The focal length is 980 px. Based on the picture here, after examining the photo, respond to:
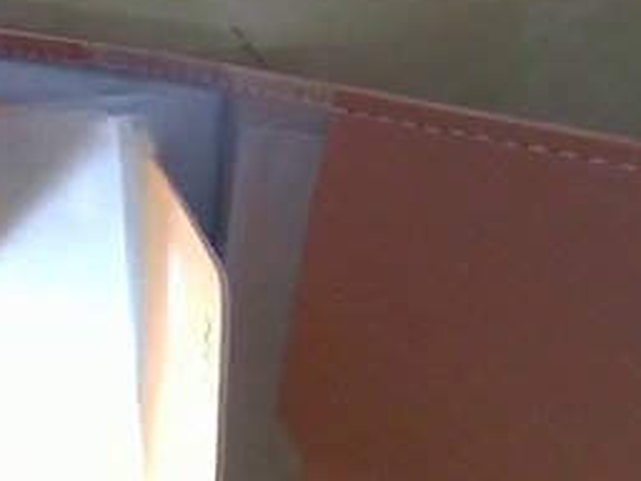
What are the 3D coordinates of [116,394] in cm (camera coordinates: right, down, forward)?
(-2.9, 2.2, 13.7)

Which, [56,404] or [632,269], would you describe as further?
[56,404]

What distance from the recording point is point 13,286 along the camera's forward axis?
0.139 meters

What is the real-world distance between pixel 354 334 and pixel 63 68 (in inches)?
2.21

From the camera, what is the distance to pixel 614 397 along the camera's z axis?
10.3 centimetres

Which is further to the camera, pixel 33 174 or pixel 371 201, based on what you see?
pixel 33 174

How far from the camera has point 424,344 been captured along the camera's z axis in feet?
0.366

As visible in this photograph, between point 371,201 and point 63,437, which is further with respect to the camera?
point 63,437

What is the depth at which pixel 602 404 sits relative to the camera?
10.4cm

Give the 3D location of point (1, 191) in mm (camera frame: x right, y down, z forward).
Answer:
(-46, -7, 137)

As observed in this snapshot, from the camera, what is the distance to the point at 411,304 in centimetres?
11.2

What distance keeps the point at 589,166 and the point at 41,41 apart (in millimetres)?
84

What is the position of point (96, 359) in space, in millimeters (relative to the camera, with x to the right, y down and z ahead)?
(-32, 17, 136)

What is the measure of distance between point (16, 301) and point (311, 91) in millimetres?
55

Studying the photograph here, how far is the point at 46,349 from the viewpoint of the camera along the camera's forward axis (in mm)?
139

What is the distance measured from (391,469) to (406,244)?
27mm

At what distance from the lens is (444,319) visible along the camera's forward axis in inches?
4.33

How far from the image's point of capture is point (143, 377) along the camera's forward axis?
0.440 ft

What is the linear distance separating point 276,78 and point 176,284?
2.9 centimetres

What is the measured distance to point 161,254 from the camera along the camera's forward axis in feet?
0.413

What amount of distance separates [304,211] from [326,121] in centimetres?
1.1
